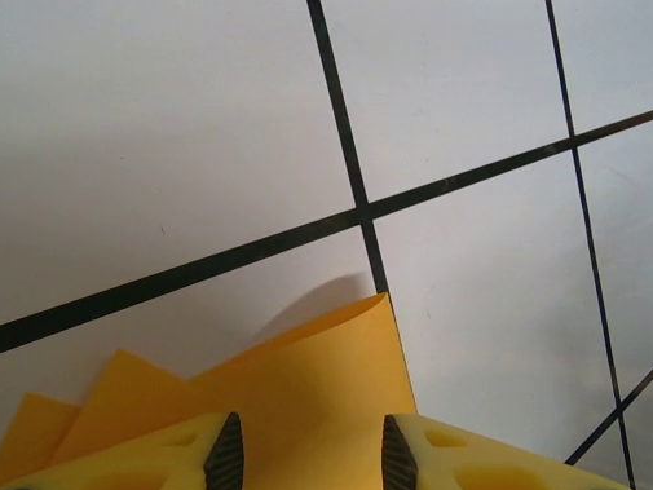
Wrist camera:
**The spot at x=520, y=295 nearer to the lens than the spot at x=273, y=201? True or false?**
false

**The spot at x=145, y=263 nearer to the lens than the spot at x=578, y=361? True or false?**
true

**The spot at x=294, y=25 nearer to the lens than the spot at x=524, y=8? True or false?**
true

**Between the spot at x=273, y=201 and the spot at x=578, y=361, what's the distance?**
129 millimeters

**How far does the spot at x=294, y=25 sit from the spot at x=520, y=295?**
101 millimeters

**Calculate the distance from the spot at x=524, y=8 to the spot at x=197, y=415.**
153 millimeters

**Looking at this photo, what's the depth of the spot at x=197, y=415?**
91 millimeters

